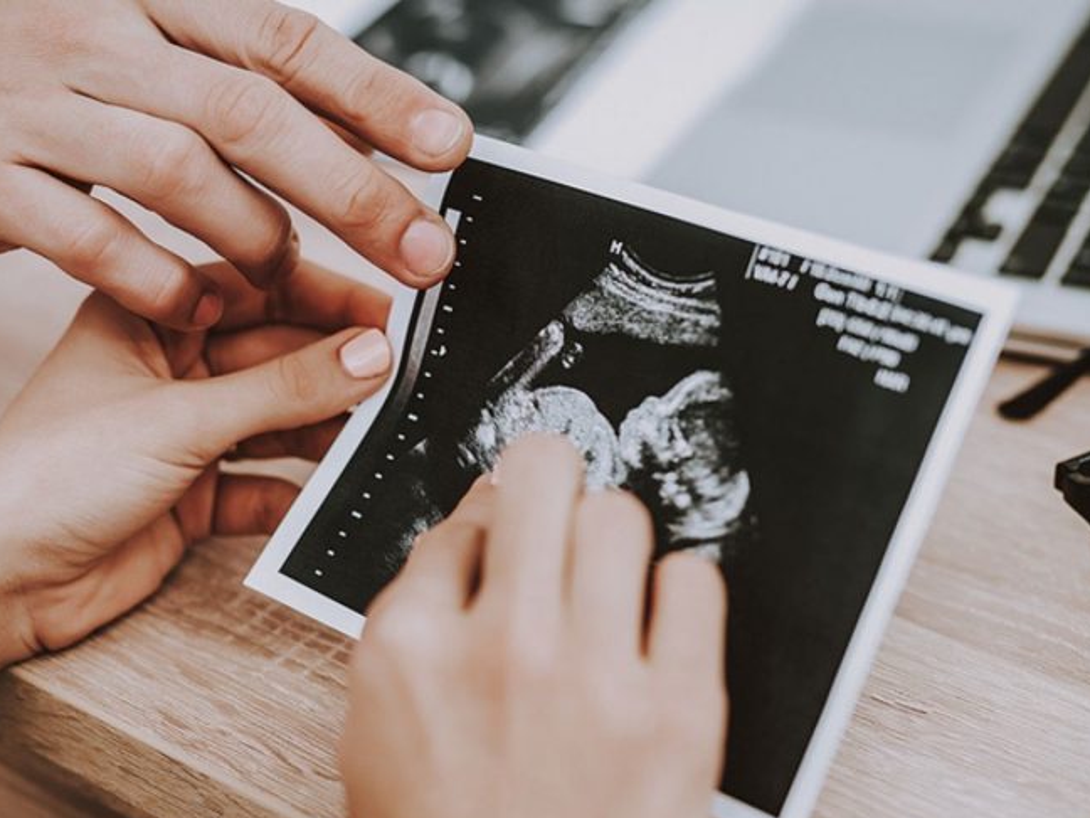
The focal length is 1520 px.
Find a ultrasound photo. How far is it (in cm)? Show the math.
Location: (665, 421)
Edges: (401, 369), (939, 483)
Apparent span = √((939 - 401)² + (483 - 369)²) = 550 px
Physical span ≈ 11.3 cm
Depth = focal length · physical span / apparent span = 1520 · 11.3 / 550 = 31.2 cm
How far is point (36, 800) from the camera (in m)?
0.416
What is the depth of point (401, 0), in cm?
55.2
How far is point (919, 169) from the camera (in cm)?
45.9
